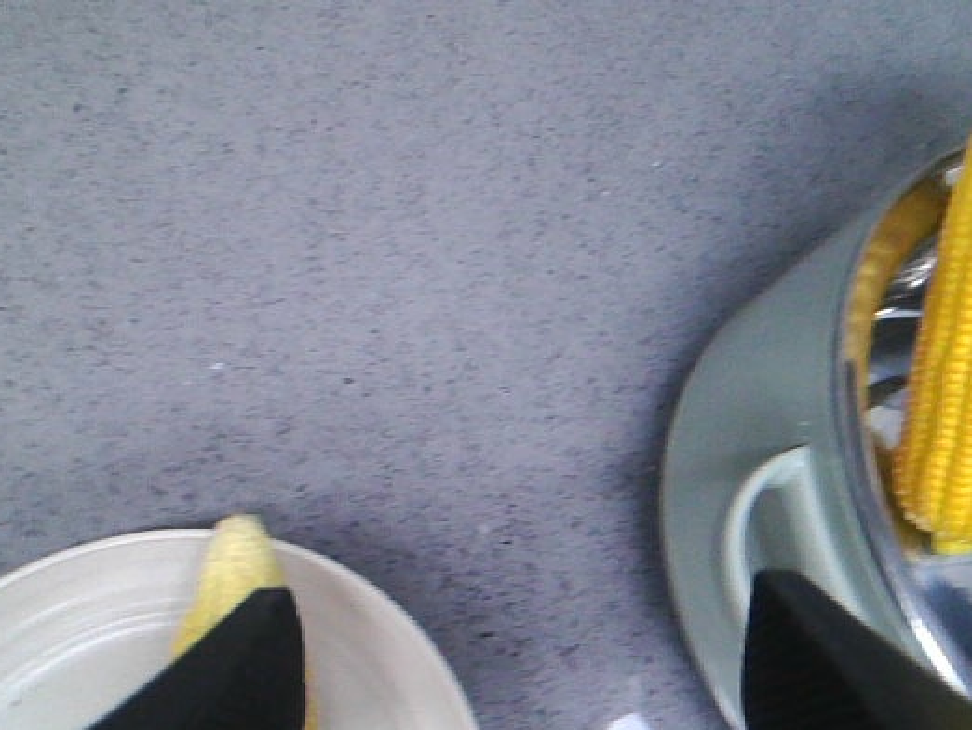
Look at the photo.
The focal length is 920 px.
- Does the cream plate appear on the right-hand side relative to the gripper? Reply YES or NO.
- NO.
- Quick check: fingertips to the cream plate, along the approach axis, how far? In metres, please. Round it. Tell me briefly.
- 0.15 m more.
